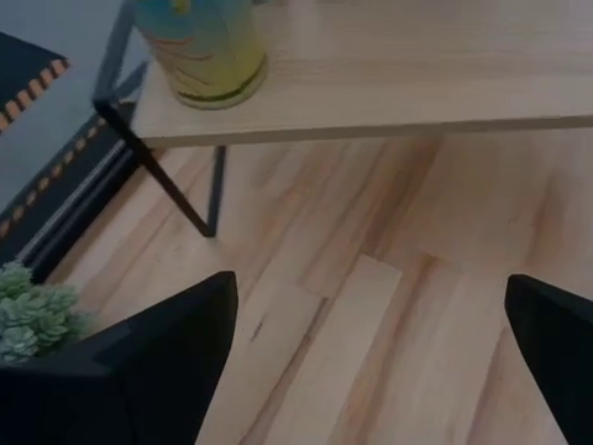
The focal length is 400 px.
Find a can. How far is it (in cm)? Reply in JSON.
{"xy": [198, 31], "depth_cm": 20.7}
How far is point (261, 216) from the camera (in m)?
0.387
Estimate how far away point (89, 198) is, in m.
0.386
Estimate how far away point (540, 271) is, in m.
0.351
